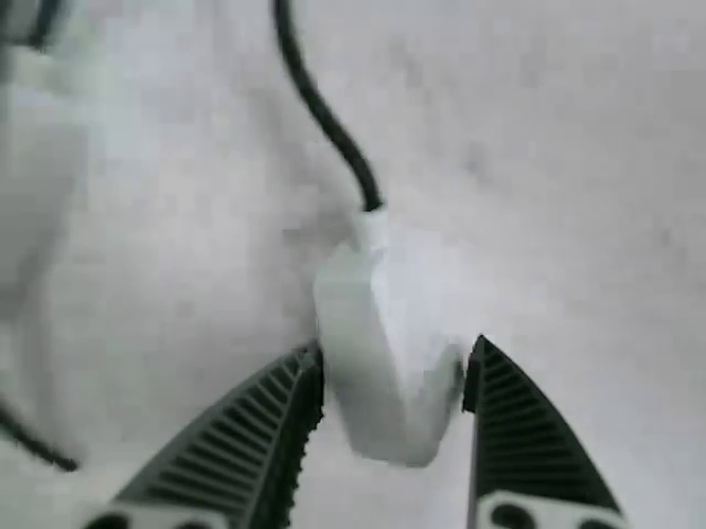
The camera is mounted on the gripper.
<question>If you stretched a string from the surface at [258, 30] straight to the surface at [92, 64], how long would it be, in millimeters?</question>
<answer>34</answer>
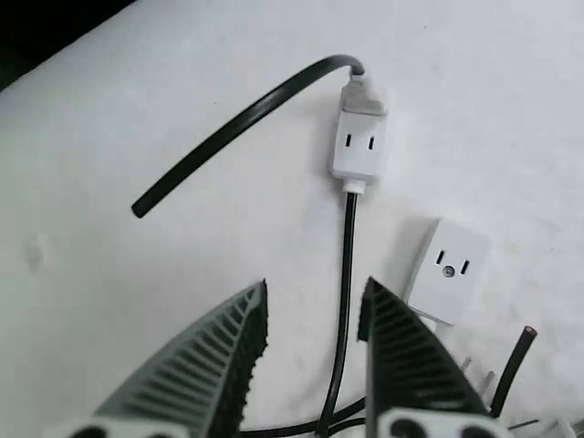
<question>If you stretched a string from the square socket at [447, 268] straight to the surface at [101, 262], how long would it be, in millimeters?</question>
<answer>174</answer>
